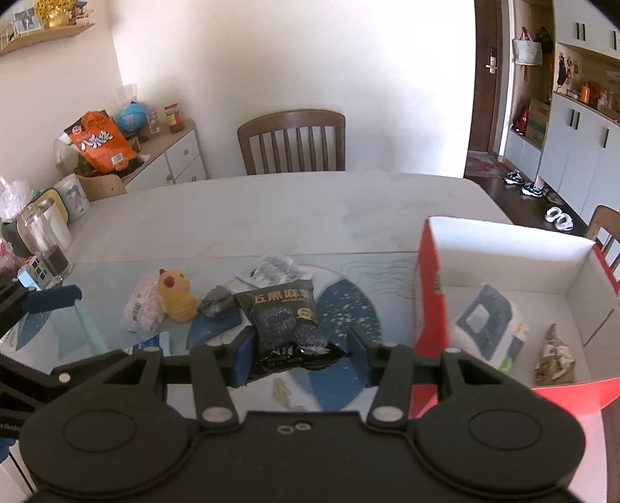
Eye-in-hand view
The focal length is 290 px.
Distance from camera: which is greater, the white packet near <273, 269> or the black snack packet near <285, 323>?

My answer is the white packet.

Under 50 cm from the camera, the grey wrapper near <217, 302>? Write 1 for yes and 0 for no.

1

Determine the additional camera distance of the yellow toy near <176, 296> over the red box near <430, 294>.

The yellow toy near <176, 296> is 6.8 cm farther back.

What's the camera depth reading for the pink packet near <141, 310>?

Roughly 34.4 cm.

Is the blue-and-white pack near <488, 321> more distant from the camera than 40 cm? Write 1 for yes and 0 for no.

0

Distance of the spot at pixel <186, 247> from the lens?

The spot at pixel <186, 247> sits about 49.5 cm away.

